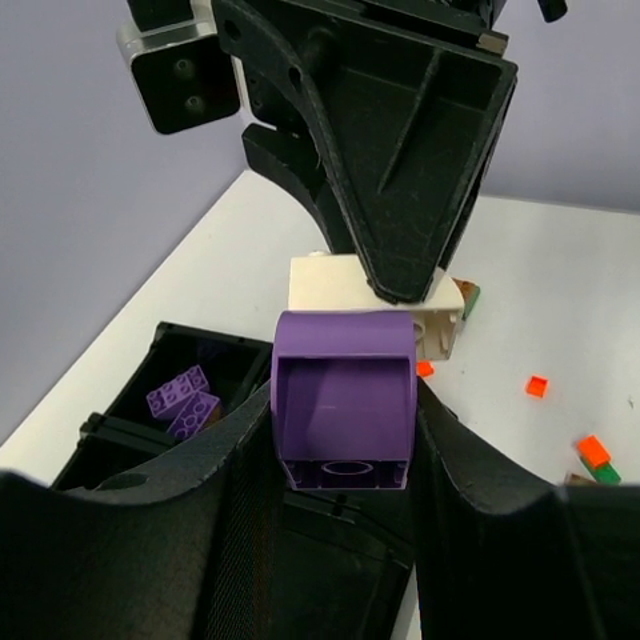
- If a point cloud filter discards everything beyond a cutoff distance, which of the purple lego at pixel (x=343, y=367) or the small orange lego at pixel (x=536, y=387) could survive while the other is cut?
- The purple lego.
- Suppose the purple lego at pixel (x=343, y=367) stays put and the small orange lego at pixel (x=536, y=387) is blown toward it. Would the small orange lego at pixel (x=536, y=387) drift to the right in the photo?
- No.
- In this photo, which way should my eyes move to go from the purple lego at pixel (x=343, y=367) to the small orange lego at pixel (x=536, y=387), right or left?
- Right.
